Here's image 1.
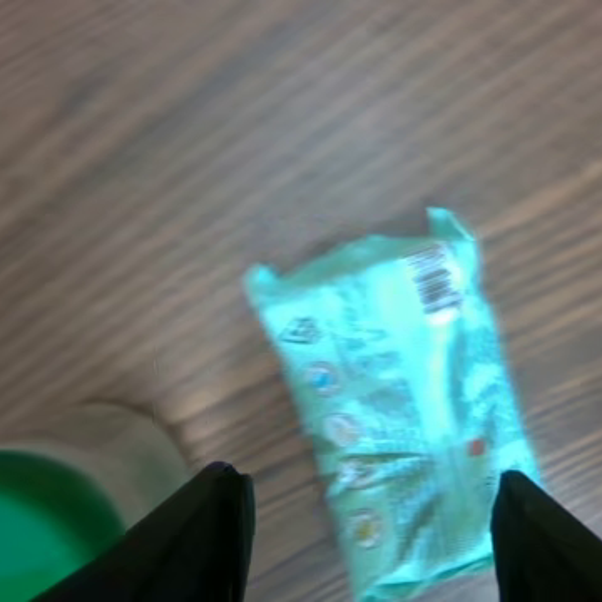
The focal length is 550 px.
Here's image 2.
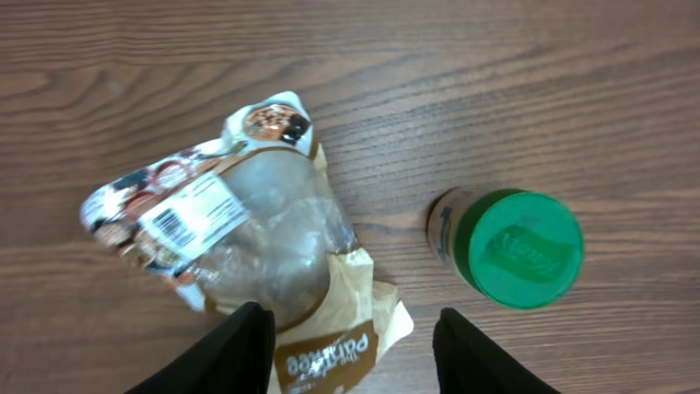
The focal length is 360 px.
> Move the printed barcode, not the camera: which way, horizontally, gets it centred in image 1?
left
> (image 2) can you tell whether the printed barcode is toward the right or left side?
left
